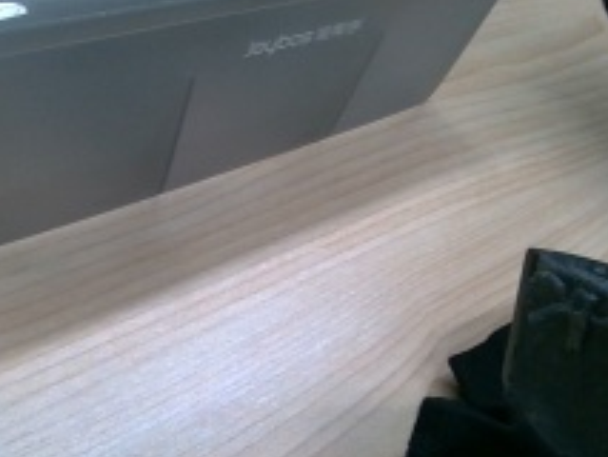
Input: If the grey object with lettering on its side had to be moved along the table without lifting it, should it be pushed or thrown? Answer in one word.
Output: Pushed
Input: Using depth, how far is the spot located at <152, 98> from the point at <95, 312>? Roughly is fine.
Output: 0.06 m
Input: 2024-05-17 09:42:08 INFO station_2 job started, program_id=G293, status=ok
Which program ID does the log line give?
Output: The log line gives the program ID G293.
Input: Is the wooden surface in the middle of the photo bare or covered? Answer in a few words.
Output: Bare, with nothing on it
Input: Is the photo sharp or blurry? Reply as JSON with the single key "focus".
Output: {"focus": "blurry"}
